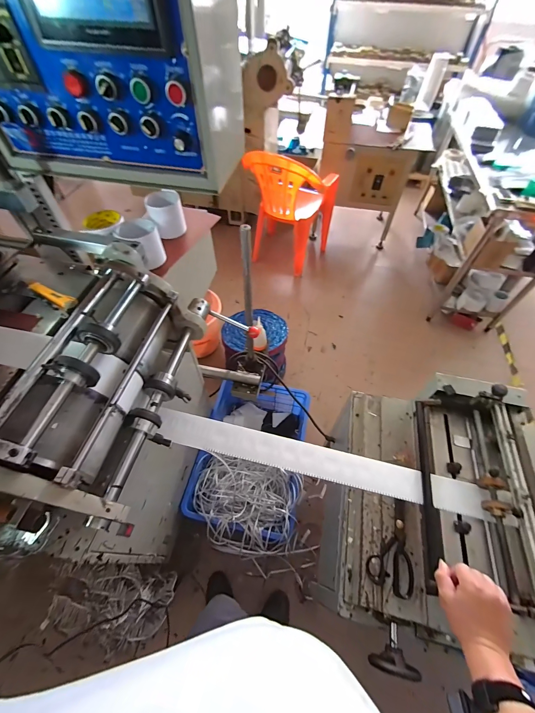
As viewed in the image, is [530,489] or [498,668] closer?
[498,668]

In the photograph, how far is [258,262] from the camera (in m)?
2.210

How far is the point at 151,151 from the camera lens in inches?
19.34

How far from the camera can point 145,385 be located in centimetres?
60.2

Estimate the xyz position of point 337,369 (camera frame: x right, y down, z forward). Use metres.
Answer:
(0.401, 0.075, 1.676)

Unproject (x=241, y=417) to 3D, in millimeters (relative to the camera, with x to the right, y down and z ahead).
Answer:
(-129, 298, 1425)

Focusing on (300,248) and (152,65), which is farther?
(300,248)

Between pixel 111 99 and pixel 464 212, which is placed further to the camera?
pixel 464 212

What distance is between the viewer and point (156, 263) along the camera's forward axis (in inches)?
25.32

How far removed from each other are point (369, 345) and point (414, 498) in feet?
4.094

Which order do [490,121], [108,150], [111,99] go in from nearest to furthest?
[111,99] < [108,150] < [490,121]

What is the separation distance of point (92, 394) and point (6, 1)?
538 mm

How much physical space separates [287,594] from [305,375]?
986mm

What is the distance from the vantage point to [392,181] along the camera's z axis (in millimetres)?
1901

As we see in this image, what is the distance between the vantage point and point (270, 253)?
2.185 meters

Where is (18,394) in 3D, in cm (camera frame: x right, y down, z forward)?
(-35.1, 5.4, 41.0)

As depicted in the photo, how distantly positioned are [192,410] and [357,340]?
1.148 meters

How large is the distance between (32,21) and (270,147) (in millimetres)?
2069

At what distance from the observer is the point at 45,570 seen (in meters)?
0.903

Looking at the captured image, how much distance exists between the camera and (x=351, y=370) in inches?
65.74

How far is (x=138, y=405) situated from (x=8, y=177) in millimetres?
465

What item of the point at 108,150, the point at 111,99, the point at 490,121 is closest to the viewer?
the point at 111,99

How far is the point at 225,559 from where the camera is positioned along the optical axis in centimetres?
115.9
